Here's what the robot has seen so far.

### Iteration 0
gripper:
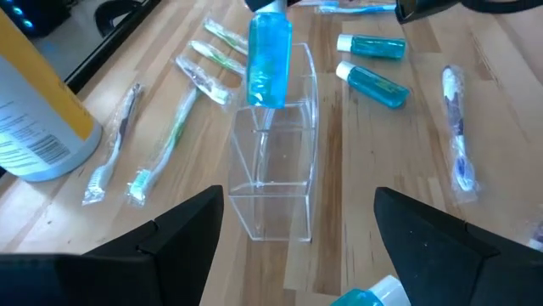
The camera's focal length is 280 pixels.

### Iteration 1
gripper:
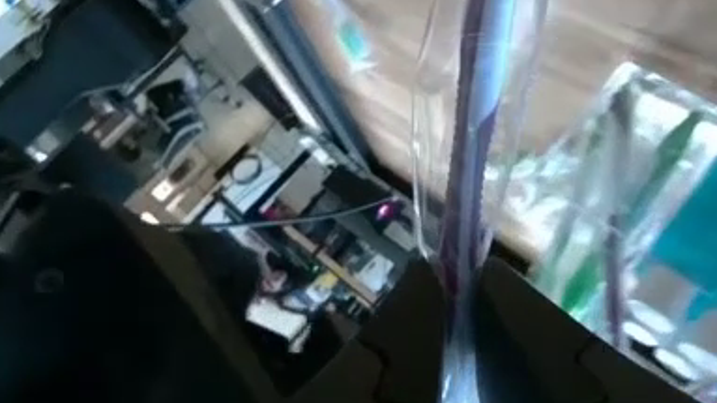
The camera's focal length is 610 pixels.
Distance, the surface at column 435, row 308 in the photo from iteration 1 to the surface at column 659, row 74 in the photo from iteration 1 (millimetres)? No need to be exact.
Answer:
240
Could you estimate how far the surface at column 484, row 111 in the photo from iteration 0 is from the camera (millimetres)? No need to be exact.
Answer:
301
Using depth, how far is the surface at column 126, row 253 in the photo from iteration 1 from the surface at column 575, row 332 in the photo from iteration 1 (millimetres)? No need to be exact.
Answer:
92
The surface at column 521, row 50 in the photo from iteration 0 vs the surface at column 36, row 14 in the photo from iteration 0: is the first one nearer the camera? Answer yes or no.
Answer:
yes
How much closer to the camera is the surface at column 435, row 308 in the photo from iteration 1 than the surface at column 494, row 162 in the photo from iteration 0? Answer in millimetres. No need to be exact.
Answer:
179
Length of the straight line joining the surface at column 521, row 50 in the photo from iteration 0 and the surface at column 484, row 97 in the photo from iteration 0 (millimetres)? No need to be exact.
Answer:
113
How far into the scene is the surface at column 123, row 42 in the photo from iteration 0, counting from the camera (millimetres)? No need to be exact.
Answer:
526
